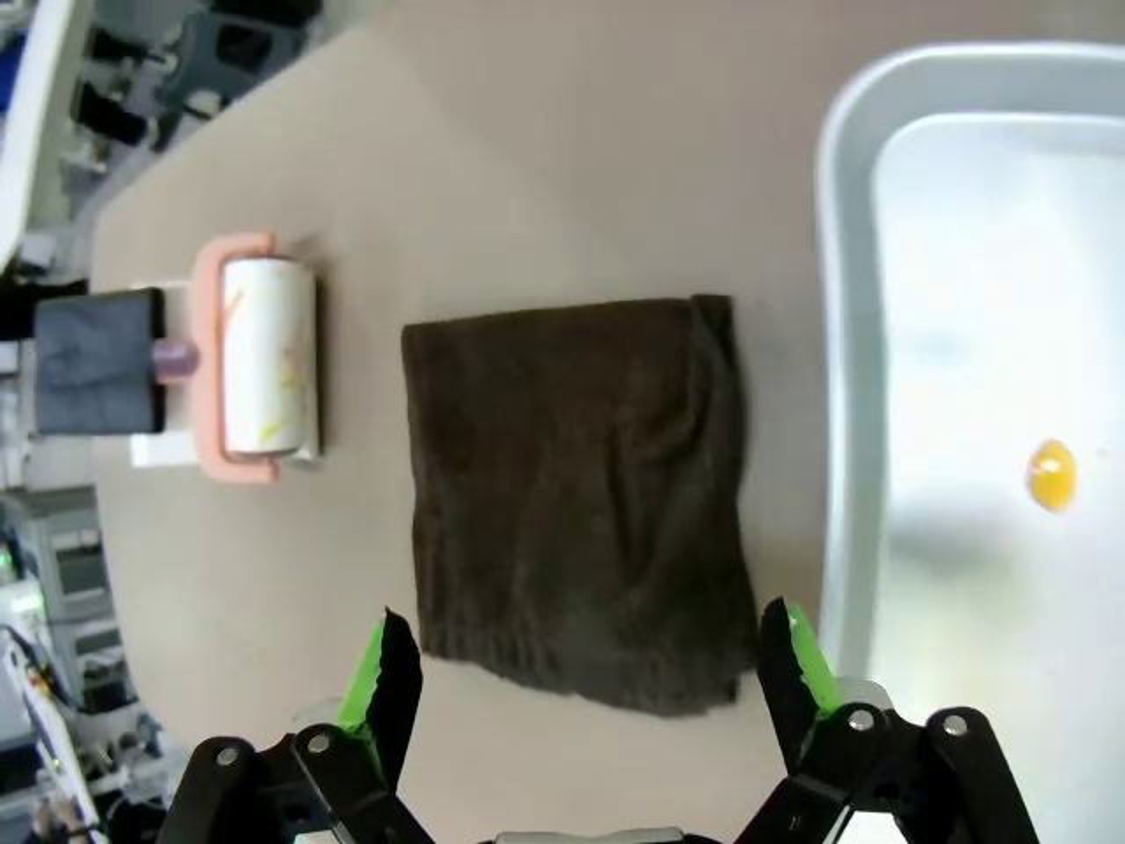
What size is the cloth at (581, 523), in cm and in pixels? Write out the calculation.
Physical size ≈ 16.9 cm
Edge pixels: (570, 306), (591, 701)
Size in the image = √((591 − 570)² + (701 − 306)²) = 396 px
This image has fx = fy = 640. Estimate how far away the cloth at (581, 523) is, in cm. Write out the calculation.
Distance from the camera = focal length × physical size ÷ size in the image = 640 × 16.9 ÷ 396 = 27.3 cm
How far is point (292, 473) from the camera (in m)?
0.377
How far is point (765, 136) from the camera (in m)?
0.216
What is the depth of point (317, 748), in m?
0.092
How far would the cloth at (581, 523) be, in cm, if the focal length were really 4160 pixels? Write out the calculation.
Distance from the camera = focal length × physical size ÷ size in the image = 4160 × 16.9 ÷ 396 = 177.5 cm
